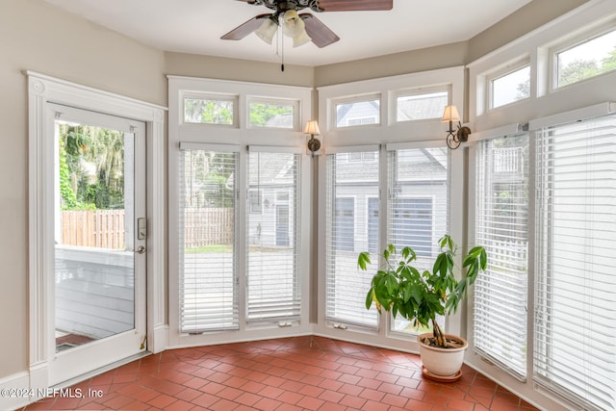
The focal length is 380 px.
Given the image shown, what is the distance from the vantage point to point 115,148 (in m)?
3.41

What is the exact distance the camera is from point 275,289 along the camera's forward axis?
4.02 m

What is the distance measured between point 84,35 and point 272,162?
193 centimetres

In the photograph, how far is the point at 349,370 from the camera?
10.7 feet

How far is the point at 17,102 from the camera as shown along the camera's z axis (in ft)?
8.60

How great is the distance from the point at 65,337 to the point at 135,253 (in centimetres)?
86

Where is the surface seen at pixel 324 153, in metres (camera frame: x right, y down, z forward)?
(0.18, -0.55, 4.04)

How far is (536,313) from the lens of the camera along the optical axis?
2699 millimetres

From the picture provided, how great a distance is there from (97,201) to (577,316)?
145 inches

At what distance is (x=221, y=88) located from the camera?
3.83m

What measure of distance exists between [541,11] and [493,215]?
59.7 inches

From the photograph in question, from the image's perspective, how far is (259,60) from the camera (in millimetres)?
3916

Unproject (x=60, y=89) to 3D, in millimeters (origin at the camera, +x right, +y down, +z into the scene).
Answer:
(-1857, -865, 2854)

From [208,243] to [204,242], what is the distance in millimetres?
39

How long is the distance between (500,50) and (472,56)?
13.9 inches

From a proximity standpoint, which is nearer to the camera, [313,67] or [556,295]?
[556,295]

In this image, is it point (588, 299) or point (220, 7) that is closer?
point (588, 299)

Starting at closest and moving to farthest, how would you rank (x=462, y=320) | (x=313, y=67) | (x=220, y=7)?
(x=220, y=7) → (x=462, y=320) → (x=313, y=67)

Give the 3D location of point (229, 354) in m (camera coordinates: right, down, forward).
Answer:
(-0.74, 1.40, 3.59)

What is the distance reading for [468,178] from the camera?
3379 mm

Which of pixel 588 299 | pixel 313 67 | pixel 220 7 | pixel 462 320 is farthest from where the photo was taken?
pixel 313 67

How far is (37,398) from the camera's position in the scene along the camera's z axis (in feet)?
8.96
